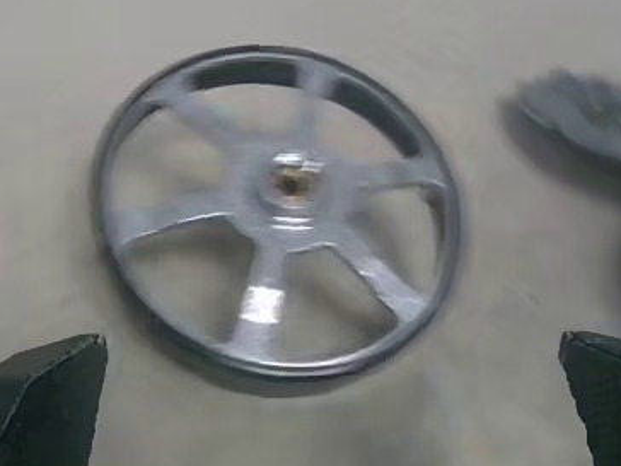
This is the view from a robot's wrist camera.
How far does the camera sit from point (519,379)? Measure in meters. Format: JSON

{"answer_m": 0.134}

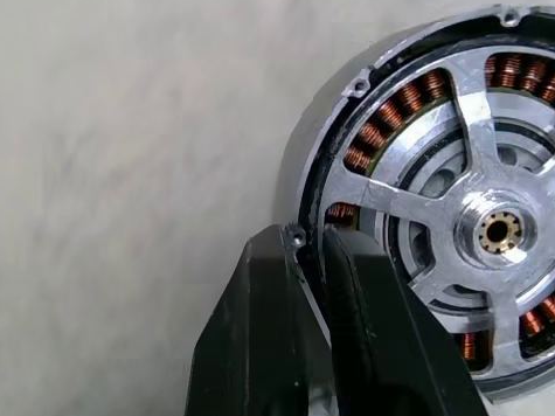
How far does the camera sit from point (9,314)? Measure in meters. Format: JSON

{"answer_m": 0.111}

